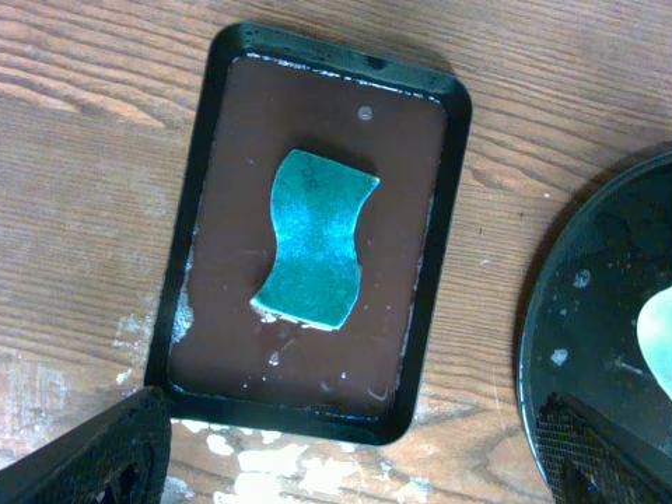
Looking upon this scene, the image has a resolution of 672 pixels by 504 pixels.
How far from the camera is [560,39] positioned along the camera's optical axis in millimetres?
372

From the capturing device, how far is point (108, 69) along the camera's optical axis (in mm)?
339

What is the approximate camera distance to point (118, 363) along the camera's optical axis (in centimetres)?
34.2

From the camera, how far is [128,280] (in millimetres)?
342

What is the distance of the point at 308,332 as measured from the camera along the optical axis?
350 millimetres

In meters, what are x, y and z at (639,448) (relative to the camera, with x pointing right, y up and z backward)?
(0.046, -0.030, -0.066)

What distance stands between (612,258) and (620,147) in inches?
3.78

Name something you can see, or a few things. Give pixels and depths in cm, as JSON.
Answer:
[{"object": "teal sponge", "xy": [311, 240], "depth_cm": 34.4}, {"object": "wooden table", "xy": [322, 455], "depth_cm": 35.7}, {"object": "black tray", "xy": [605, 336], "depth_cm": 37.4}]

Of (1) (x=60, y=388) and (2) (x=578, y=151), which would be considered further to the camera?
(2) (x=578, y=151)

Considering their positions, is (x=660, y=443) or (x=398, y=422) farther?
(x=660, y=443)

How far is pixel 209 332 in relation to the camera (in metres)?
0.34

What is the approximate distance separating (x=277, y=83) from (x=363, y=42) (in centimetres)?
7.6

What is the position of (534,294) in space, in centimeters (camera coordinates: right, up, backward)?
(16.0, -3.4, -36.0)

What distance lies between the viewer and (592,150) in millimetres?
376

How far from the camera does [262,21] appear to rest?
1.145 ft

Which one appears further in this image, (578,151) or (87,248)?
(578,151)

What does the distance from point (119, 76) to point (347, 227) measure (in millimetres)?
202

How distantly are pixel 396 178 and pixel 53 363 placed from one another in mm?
289
